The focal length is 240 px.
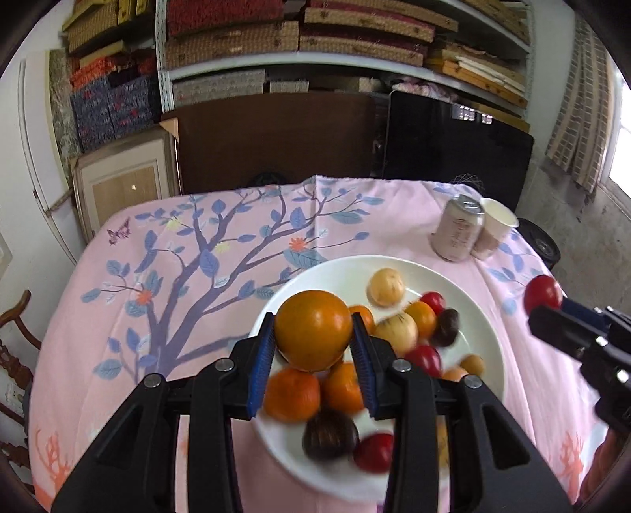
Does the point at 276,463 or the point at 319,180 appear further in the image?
the point at 319,180

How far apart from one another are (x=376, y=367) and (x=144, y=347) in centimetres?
26.1

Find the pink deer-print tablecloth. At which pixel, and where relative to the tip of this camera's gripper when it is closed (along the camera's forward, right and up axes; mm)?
[178, 276], offset (157, -177, 13)

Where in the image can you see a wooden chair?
[19,372]

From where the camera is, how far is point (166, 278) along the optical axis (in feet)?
0.936

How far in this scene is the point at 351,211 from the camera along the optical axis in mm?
401

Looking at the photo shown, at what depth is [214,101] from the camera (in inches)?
29.92

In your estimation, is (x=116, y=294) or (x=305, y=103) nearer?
(x=116, y=294)

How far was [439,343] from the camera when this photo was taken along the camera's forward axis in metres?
0.209

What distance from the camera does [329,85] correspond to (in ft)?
2.875

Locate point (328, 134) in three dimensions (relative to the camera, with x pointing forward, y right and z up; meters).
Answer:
(0.906, 0.068, 0.519)

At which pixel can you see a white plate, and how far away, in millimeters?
(342, 272), 272 millimeters

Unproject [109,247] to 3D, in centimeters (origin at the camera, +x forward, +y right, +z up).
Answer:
(32.9, -36.9, 2.4)

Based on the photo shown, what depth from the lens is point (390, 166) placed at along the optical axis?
93.7 centimetres

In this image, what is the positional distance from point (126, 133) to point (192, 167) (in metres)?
0.450

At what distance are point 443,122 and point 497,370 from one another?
1017mm

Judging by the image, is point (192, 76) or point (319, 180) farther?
point (192, 76)

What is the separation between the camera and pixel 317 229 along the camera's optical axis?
0.366 meters

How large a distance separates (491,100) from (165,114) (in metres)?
1.576

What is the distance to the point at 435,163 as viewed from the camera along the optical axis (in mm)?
929
